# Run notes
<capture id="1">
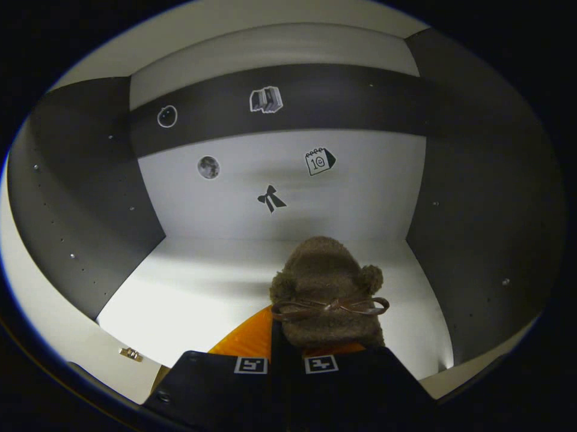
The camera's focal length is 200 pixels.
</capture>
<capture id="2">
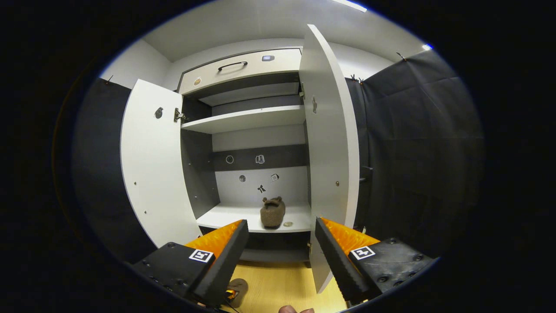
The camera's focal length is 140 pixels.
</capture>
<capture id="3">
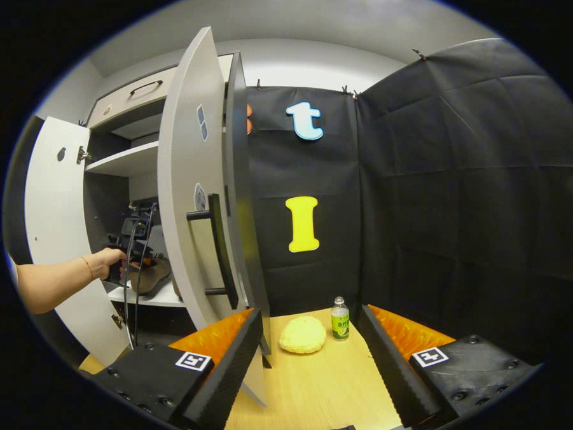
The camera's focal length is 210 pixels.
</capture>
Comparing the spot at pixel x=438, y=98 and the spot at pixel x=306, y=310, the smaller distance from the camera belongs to the spot at pixel x=438, y=98.
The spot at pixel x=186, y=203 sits 20.7 cm from the camera.
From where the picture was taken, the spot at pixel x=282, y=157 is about 106.3 cm away.
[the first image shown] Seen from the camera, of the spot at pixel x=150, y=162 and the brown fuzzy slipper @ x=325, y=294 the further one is the spot at pixel x=150, y=162.
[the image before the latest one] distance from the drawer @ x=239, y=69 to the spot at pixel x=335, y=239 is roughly 56.4 cm
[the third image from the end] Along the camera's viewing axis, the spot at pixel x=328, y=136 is 23.8 cm out.
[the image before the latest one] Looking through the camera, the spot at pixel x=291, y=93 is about 61.2 cm away.
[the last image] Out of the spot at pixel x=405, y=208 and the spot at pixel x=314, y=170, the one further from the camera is the spot at pixel x=314, y=170.
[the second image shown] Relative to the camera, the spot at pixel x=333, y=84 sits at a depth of 15.6 cm.
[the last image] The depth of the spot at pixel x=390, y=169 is 89.2 cm.
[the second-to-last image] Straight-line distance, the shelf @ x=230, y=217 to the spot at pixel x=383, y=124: 123.0 cm.
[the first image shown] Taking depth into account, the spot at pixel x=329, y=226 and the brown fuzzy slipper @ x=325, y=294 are 20.8 cm apart.
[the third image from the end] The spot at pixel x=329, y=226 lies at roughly 31.2 cm from the camera.
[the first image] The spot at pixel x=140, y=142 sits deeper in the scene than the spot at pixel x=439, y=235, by 5.4 cm.
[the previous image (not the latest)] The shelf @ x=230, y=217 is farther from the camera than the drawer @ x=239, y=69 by 14.6 cm.
